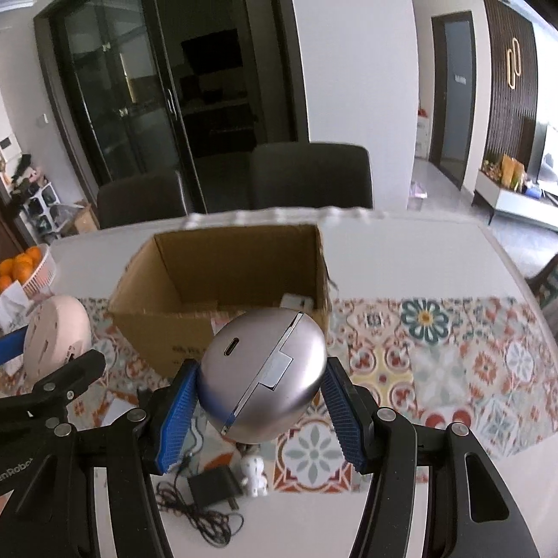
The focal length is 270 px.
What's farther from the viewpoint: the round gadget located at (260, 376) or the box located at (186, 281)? As for the round gadget located at (260, 376) and the box located at (186, 281), the farther away is the box.
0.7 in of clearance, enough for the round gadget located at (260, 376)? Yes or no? No
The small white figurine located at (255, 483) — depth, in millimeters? From the viewpoint of this photo, the small white figurine located at (255, 483) is 237 mm away.
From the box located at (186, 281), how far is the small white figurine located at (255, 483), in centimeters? In the real scene, the box located at (186, 281) and the small white figurine located at (255, 483) are separated by 30.9 cm, point to point.
